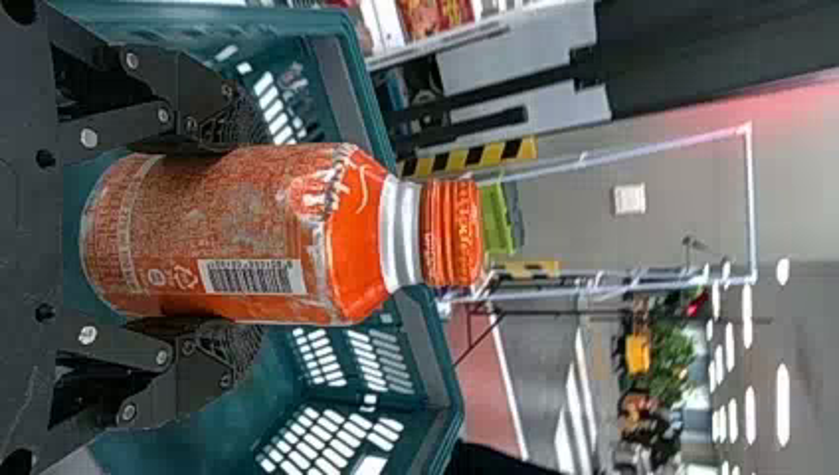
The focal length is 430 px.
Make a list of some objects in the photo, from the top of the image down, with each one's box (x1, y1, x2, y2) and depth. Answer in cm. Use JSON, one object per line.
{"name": "teal plastic basket", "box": [55, 2, 463, 475], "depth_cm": 53.2}
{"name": "green plastic crate", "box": [481, 184, 516, 255], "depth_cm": 192.5}
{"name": "green plant", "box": [633, 323, 697, 408], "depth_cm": 558.0}

